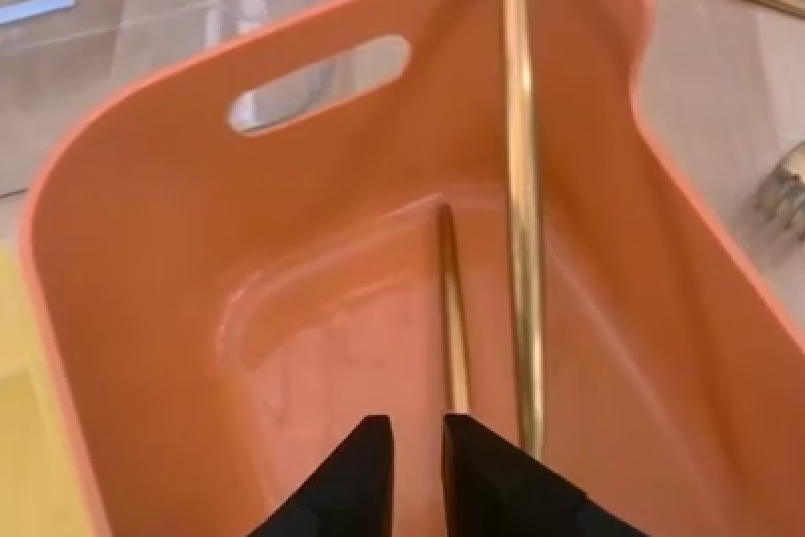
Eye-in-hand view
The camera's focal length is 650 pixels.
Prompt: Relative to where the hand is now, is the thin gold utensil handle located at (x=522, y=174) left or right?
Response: Right.

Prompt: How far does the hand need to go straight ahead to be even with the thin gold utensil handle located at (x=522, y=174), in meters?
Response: 0.04 m.

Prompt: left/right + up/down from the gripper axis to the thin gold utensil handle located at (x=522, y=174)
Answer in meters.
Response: Right 0.02 m, up 0.04 m.

